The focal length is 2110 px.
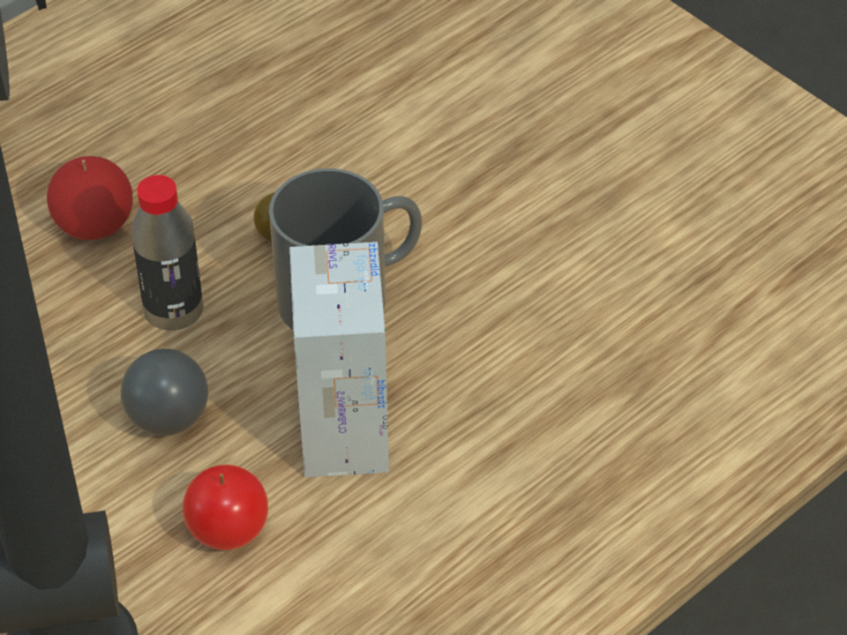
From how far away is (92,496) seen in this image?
5.208ft

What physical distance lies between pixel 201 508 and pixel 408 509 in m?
0.16

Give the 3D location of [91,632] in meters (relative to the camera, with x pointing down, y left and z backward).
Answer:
(0.212, 0.224, -1.423)

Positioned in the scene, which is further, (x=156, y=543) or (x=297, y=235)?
(x=297, y=235)

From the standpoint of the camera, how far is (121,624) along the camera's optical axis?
1471 mm

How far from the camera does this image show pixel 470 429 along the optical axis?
1.63 m

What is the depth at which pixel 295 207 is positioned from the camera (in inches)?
66.17

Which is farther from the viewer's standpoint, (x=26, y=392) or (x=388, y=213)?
(x=388, y=213)

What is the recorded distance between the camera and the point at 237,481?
5.008 feet

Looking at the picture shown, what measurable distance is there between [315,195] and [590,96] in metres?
0.32

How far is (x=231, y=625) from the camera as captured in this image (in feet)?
4.96

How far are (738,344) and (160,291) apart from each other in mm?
460

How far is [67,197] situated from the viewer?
1717mm

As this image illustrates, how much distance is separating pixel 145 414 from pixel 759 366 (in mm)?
483

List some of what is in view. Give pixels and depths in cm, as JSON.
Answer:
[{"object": "bottle", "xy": [166, 256], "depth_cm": 163.1}]

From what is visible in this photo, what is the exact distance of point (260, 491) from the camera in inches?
60.42

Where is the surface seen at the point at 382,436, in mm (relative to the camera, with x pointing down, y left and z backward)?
(88, 30, -1567)

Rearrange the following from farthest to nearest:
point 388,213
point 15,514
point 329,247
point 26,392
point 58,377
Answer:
point 388,213 → point 58,377 → point 329,247 → point 15,514 → point 26,392
